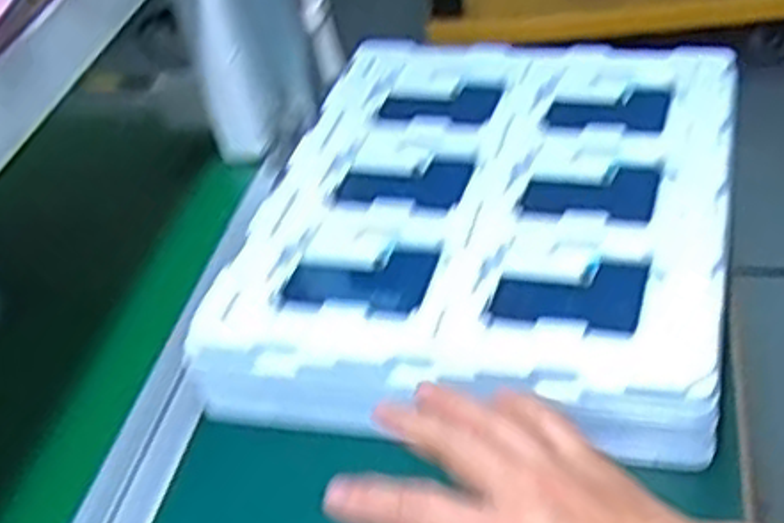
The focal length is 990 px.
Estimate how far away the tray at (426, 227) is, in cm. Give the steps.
Opposite edges: (184, 340), (723, 340)
Physical span ≈ 34.0 cm
Apparent span = 723 − 184 = 539 px
Distance = focal length × physical span ÷ apparent span = 990 × 34.0 ÷ 539 = 62.4 cm
